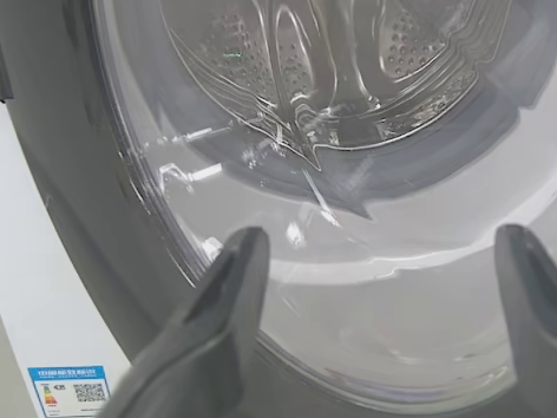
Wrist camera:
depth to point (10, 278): 21 inches.
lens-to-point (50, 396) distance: 24 inches.
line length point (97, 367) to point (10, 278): 5 inches.
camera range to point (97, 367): 23 inches.
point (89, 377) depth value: 24 inches.
